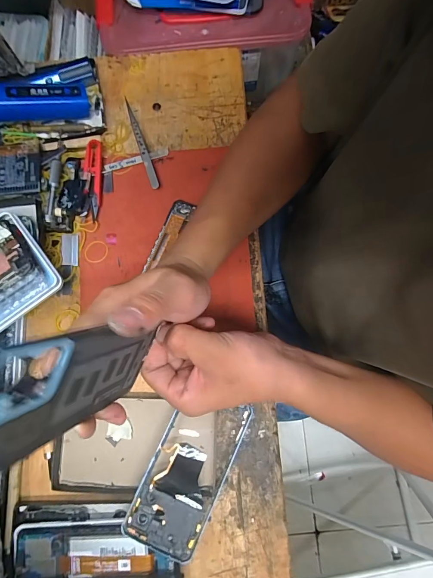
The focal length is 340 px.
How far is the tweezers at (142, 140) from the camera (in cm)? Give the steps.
Edges: (126, 98), (156, 189)
Real size across the view ≈ 12.3 cm
Size in pixels = √((156 − 126)² + (189 − 98)²) = 96 px
Distance from the camera = focal length × real size ÷ size in pixels = 340 × 12.3 ÷ 96 = 43.6 cm
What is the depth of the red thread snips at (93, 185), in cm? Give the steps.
Edges: (93, 139), (93, 222)
Real size across the view ≈ 10.3 cm
Size in pixels = 222 − 139 = 83 px
Distance from the camera = focal length × real size ÷ size in pixels = 340 × 10.3 ÷ 83 = 42.2 cm
